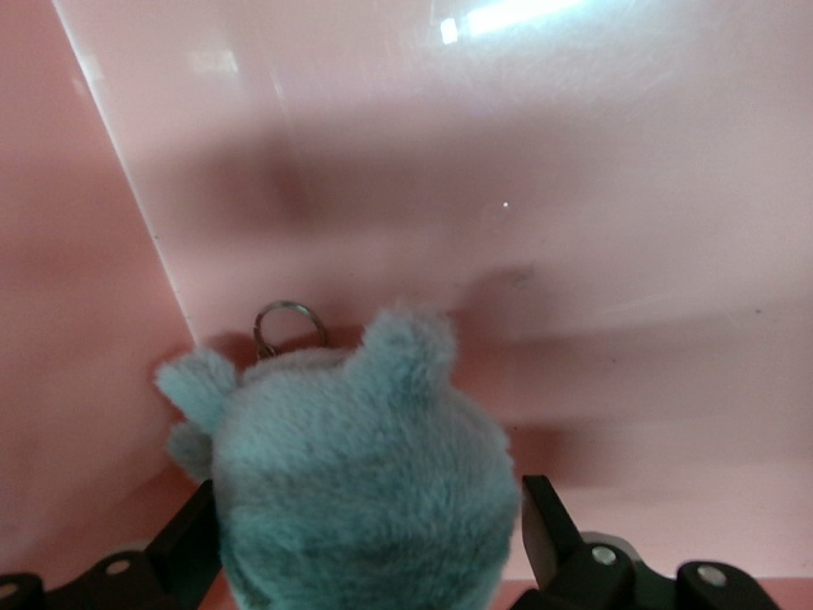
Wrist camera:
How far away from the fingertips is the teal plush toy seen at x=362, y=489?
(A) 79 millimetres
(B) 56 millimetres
B
